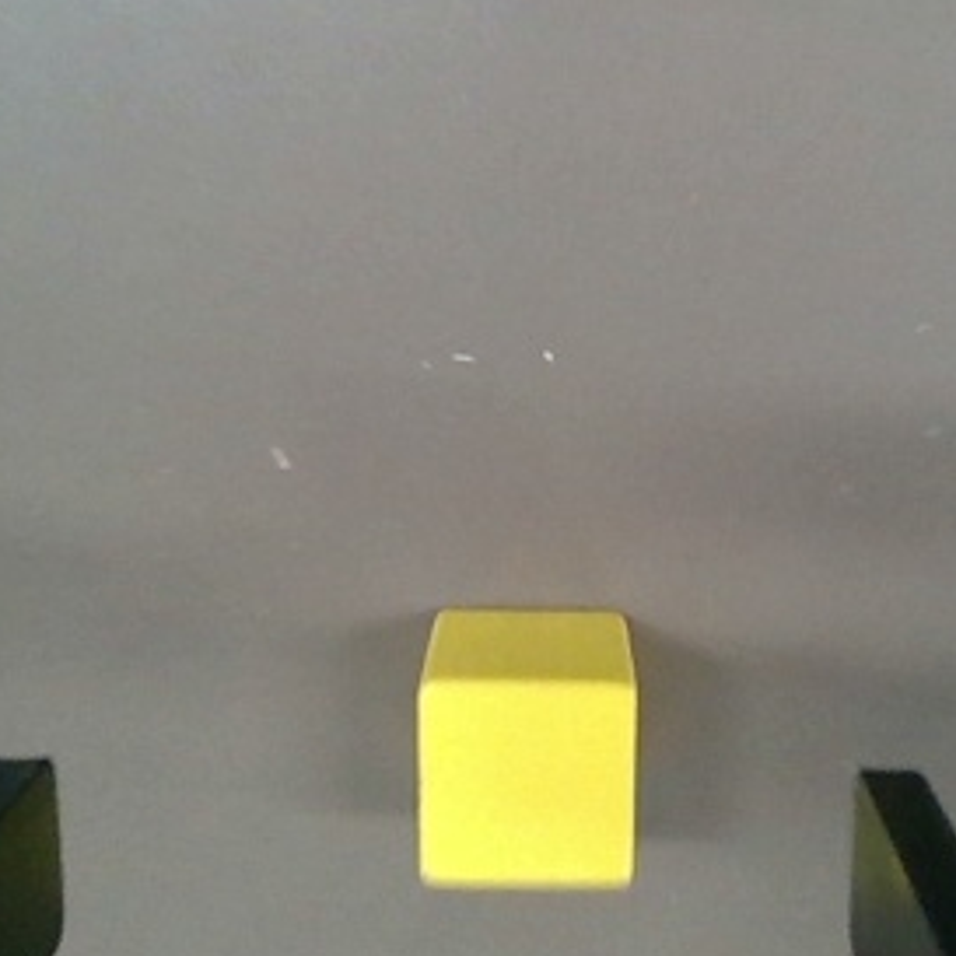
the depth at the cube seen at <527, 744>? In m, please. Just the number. 0.315
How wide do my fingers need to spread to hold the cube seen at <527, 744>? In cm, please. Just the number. 5.1
